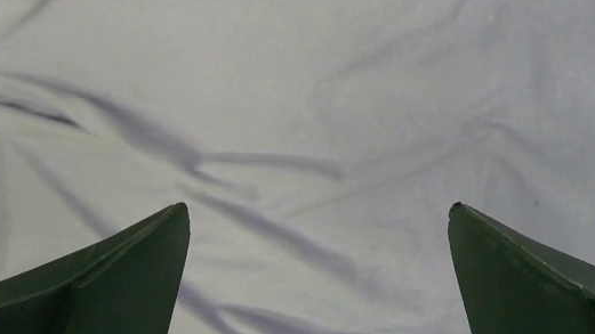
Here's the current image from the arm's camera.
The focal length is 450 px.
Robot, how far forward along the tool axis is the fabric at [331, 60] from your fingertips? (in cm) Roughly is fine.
The axial distance from the jaws to the fabric at [331, 60] is 16 centimetres.

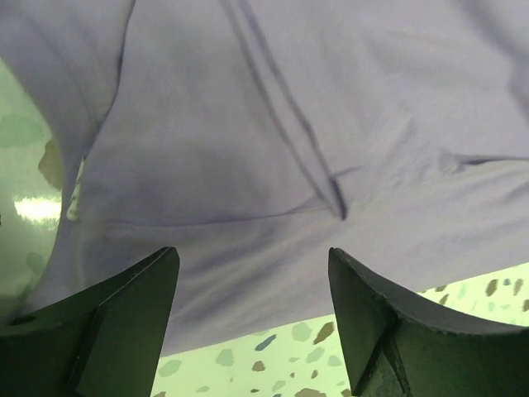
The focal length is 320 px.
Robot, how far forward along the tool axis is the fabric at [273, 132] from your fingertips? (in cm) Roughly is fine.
The axial distance from the jaws to the fabric at [273, 132] is 6 centimetres.

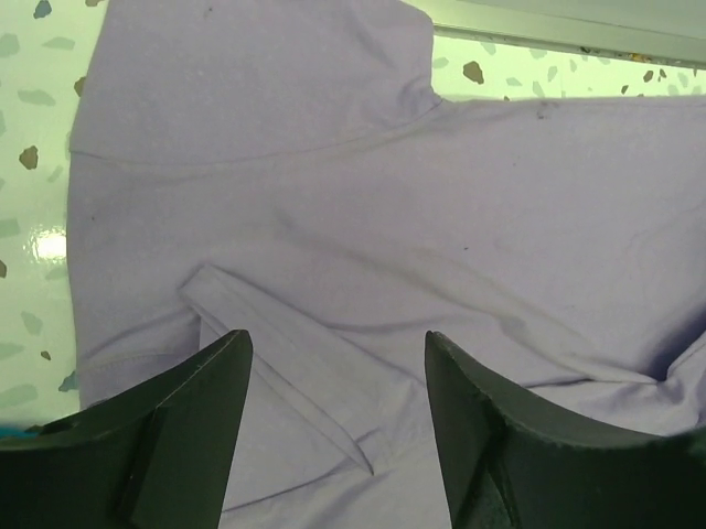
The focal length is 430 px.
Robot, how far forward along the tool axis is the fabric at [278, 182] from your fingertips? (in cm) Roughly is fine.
The axial distance from the jaws to the fabric at [278, 182] is 15 centimetres.

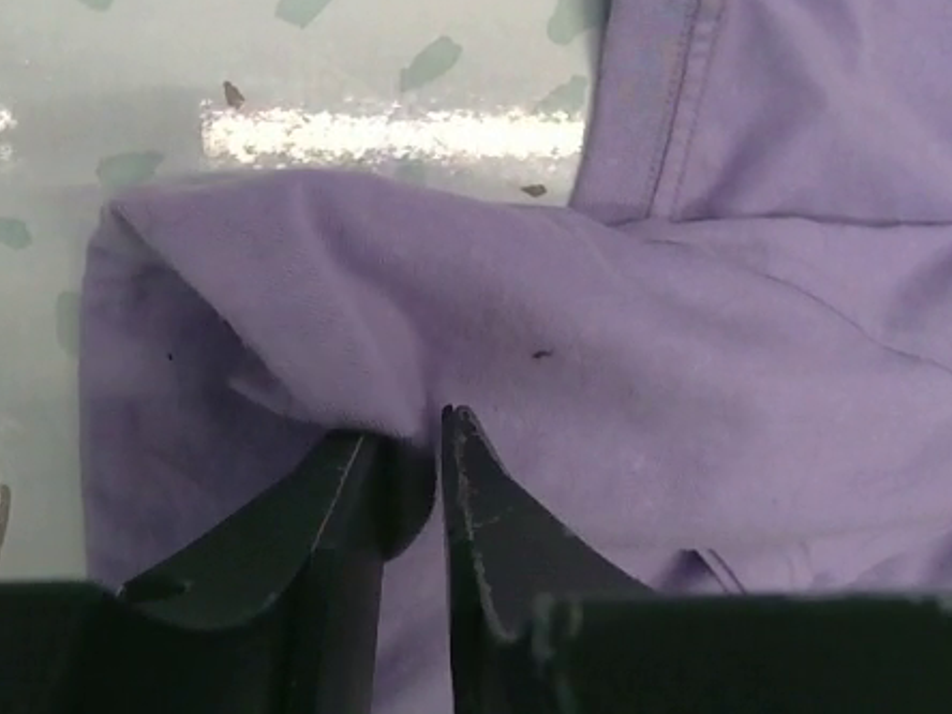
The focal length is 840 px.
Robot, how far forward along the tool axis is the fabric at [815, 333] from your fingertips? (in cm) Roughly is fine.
The axial distance from the jaws to the fabric at [815, 333] is 3 centimetres.

